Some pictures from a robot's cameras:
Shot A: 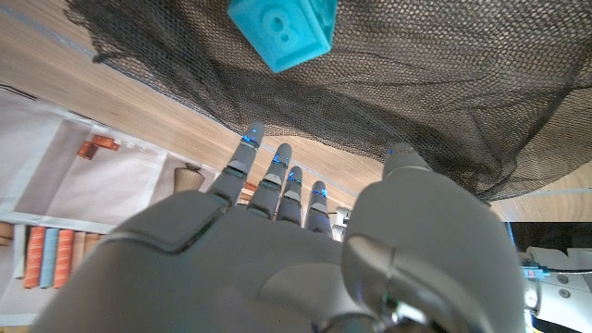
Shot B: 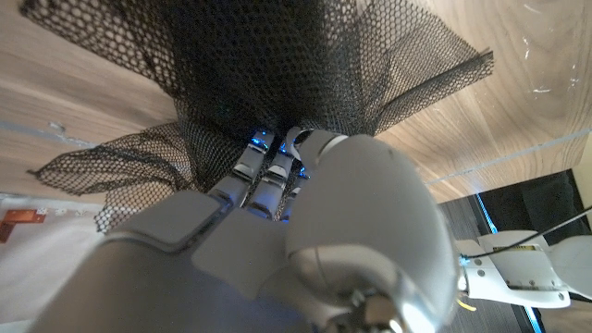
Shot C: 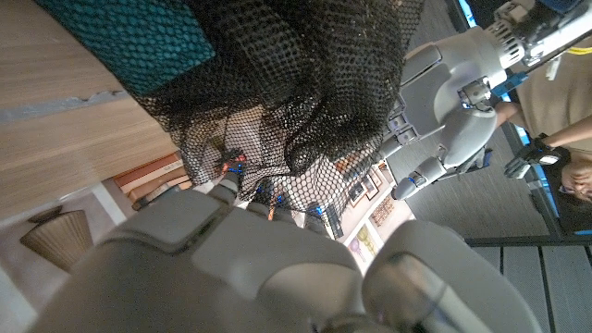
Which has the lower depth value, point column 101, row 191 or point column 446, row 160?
Point column 446, row 160.
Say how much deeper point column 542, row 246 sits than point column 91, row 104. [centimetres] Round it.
About 121 centimetres.
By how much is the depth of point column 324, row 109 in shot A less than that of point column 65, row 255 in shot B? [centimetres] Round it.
11 centimetres.
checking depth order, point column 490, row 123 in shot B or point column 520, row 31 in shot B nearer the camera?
Point column 520, row 31 in shot B.
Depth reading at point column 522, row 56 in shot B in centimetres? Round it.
About 22 centimetres.
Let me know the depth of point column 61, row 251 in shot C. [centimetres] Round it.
About 34 centimetres.
